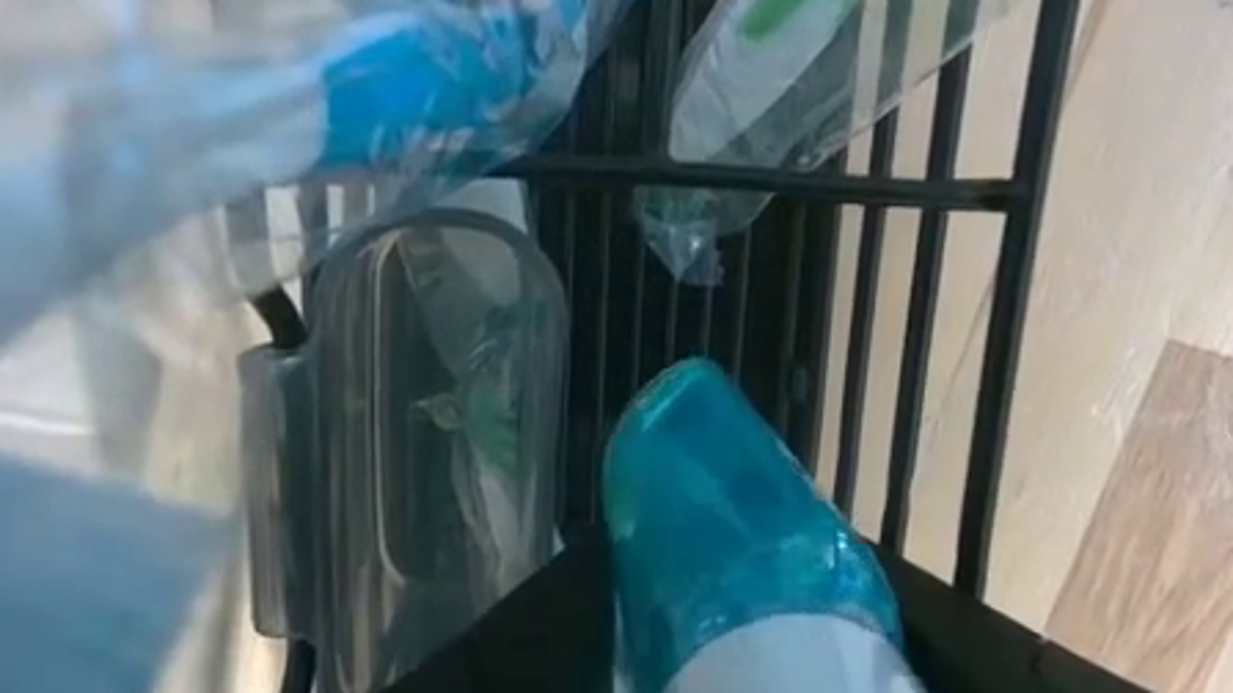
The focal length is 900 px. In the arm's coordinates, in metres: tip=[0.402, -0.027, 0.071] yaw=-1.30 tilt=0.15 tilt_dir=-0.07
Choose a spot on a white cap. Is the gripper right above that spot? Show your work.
White cap: at (763, 625)
Going straight down, the gripper lands at: (726, 564)
Error right in the picture ≈ -0.002 m
Error up in the picture ≈ 0.009 m, after correcting for the viewing angle (in raw pixels, the point is below the landing spot)
Picture right, in the arm's axes = (cos(yaw), sin(yaw)) = (cos(-1.30), sin(-1.30)) = (0.267, -0.964)
Picture up, in the arm's axes = (-sin(yaw), cos(yaw)) = (0.964, 0.267)
Move = error right × picture right + error up × picture up = -0.002 × (0.267, -0.964) + 0.009 × (0.964, 0.267) = (0.008, 0.004) m
Target = tip + move = (0.402, -0.027) + (0.008, 0.004) = (0.410, -0.023) m
Length of the move = √(0.008² + 0.004²) = 0.009 m
Lined up (within 0.02 m)? 0.009 < 0.02, so yes
